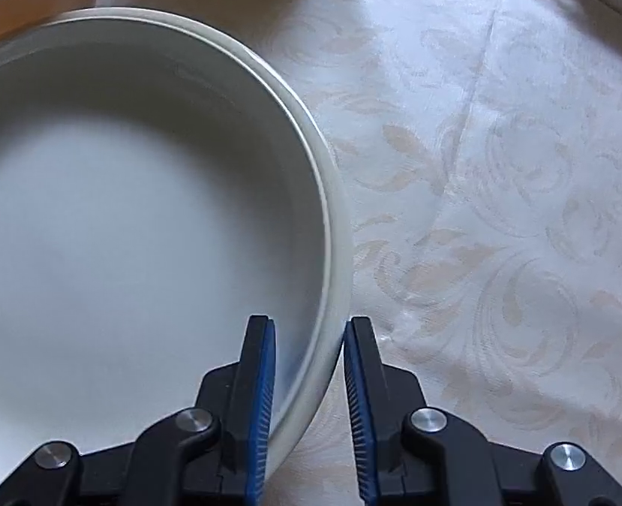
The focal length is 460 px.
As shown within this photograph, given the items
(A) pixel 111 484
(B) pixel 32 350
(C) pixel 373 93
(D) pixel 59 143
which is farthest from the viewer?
(C) pixel 373 93

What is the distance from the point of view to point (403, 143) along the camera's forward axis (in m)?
0.187

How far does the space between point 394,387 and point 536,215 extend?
0.423 ft

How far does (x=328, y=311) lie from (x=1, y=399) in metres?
0.119

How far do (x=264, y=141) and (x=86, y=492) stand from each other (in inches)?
4.60

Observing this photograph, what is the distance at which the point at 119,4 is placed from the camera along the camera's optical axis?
0.198m

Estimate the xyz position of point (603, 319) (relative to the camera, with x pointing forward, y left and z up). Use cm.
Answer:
(17.1, -12.8, -3.2)

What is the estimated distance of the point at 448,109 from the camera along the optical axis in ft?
0.639

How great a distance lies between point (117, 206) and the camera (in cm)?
16.1

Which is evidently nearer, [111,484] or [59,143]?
[111,484]

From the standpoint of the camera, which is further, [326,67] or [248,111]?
[326,67]

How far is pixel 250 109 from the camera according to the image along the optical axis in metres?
0.148

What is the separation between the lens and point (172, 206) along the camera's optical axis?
0.525 ft

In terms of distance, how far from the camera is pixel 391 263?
0.171 meters

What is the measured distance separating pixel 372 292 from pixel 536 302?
70mm

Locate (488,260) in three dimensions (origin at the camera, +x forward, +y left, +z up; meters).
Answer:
(0.175, -0.071, -0.004)

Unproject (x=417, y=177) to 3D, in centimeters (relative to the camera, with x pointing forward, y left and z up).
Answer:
(18.3, -4.4, 3.0)

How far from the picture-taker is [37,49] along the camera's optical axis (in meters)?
0.148

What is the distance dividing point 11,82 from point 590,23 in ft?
1.067

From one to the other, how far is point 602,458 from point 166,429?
17.7 centimetres

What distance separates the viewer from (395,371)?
0.097 m

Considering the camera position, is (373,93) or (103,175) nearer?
(103,175)

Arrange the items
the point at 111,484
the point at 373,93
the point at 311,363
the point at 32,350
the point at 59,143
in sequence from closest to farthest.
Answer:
the point at 111,484 → the point at 311,363 → the point at 32,350 → the point at 59,143 → the point at 373,93
